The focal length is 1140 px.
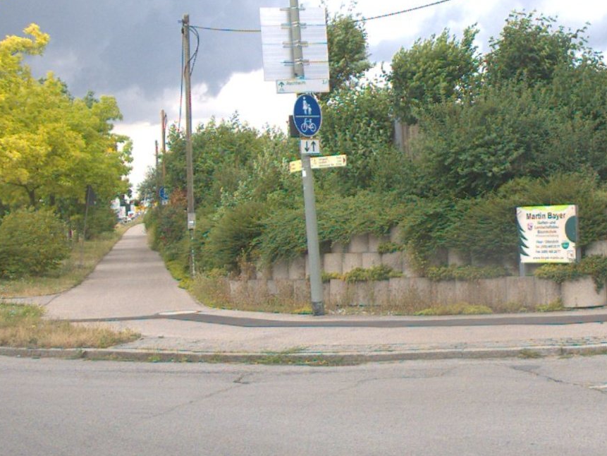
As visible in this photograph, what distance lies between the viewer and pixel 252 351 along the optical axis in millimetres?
12889

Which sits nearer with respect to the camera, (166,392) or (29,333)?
(166,392)

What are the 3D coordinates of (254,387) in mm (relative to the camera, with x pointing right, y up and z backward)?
(-442, -1381, -10411)

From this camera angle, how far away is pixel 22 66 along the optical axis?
30.3 metres

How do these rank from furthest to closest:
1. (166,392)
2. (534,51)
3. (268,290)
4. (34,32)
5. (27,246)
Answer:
(27,246)
(34,32)
(268,290)
(534,51)
(166,392)

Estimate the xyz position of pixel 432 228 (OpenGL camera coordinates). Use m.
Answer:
(1.89, 0.00, -16.58)

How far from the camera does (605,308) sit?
45.3 feet

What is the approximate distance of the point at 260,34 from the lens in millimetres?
16392

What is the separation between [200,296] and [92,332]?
7.81 m

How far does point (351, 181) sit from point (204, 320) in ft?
19.1

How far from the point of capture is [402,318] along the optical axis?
14624 mm

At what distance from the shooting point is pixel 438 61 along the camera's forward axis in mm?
18394

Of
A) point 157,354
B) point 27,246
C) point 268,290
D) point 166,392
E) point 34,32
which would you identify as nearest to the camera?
point 166,392

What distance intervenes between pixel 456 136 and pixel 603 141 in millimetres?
2089

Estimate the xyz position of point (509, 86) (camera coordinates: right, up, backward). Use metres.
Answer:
(3.09, 2.02, -16.93)

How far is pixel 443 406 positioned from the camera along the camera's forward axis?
28.6 feet

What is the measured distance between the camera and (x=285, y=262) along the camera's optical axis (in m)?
19.8

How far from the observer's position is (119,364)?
1300cm

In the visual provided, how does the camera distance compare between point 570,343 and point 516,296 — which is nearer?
point 570,343

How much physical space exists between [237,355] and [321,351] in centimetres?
110

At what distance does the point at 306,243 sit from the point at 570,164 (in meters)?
4.96

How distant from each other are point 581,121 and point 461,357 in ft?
17.7

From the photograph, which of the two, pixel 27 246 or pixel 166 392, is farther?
pixel 27 246
